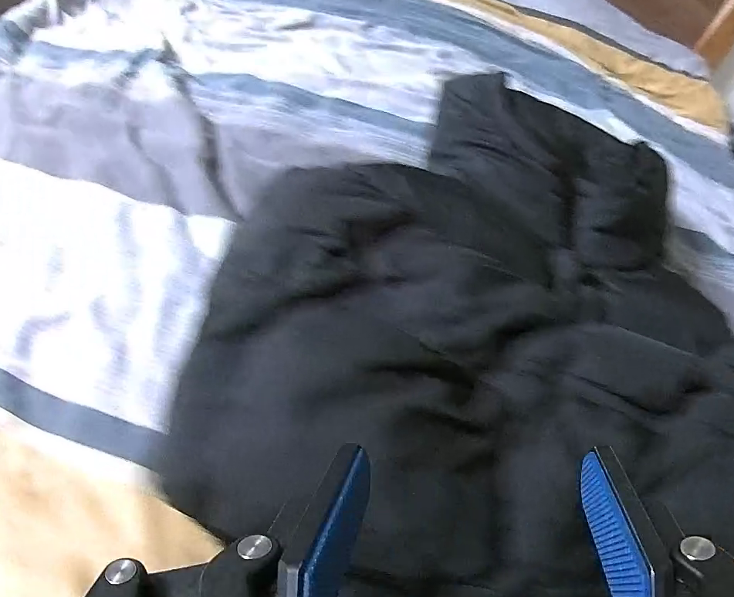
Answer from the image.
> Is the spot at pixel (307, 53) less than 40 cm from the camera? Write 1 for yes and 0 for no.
0
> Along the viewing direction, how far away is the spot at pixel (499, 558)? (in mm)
173 mm
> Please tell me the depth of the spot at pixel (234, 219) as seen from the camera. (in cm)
38.0 cm
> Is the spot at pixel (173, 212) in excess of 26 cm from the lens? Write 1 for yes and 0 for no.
1
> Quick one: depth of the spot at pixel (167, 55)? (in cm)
53.4 cm
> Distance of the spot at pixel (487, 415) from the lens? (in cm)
20.7 cm
